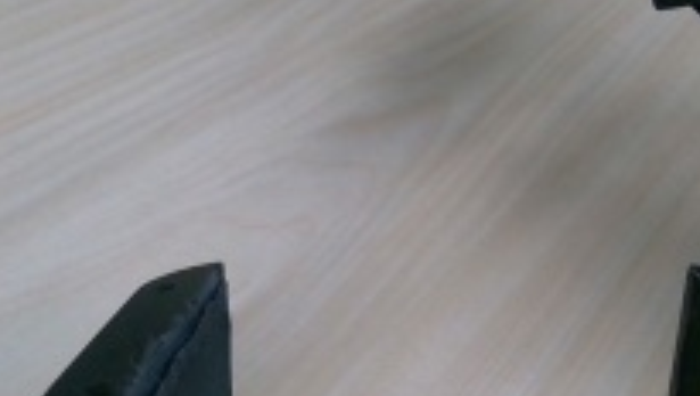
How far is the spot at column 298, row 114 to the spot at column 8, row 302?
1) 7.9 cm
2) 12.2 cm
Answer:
2
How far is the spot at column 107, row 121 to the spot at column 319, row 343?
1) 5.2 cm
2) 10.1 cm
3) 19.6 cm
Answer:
2
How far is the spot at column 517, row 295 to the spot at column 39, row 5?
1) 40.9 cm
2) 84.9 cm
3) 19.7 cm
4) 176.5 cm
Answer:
3
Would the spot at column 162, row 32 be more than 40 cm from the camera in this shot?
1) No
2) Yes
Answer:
1
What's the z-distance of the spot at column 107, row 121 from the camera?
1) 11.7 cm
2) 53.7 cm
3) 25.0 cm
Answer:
3
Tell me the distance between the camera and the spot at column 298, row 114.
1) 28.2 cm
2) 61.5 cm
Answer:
1
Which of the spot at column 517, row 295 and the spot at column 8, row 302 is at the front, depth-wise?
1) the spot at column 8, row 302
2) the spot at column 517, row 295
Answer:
1
